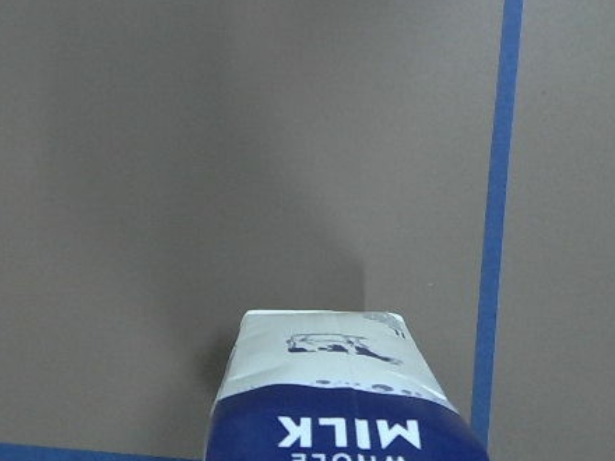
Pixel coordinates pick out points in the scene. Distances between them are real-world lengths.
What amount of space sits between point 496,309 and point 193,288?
15.1cm

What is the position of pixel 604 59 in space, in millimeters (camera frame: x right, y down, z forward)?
(150, -86, 325)

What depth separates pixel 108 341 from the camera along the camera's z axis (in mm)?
321

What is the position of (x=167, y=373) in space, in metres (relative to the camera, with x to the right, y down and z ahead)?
(-0.069, 0.070, 0.323)

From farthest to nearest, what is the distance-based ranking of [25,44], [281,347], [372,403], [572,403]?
[572,403] → [25,44] → [281,347] → [372,403]

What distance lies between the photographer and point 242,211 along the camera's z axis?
32.0 cm

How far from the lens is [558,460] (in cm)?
33.4

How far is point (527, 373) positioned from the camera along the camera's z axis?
0.33 metres

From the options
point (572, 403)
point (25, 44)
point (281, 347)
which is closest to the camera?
point (281, 347)

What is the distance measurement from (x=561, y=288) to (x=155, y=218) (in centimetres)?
20.5

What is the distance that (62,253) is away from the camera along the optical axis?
31.8cm

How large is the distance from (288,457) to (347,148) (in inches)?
6.92

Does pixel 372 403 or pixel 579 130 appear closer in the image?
pixel 372 403

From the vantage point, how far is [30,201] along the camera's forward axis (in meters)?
0.32

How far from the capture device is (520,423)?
33.2 centimetres

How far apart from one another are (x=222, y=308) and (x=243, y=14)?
14.5 cm

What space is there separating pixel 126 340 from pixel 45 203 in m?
0.08

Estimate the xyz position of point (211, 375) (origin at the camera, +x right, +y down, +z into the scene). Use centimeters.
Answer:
(-4.7, 7.1, 32.4)

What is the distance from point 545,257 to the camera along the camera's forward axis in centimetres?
32.9

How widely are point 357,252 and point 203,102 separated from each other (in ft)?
0.35

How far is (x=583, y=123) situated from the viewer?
0.33 metres

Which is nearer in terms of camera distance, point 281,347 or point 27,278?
point 281,347

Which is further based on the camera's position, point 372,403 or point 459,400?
point 459,400
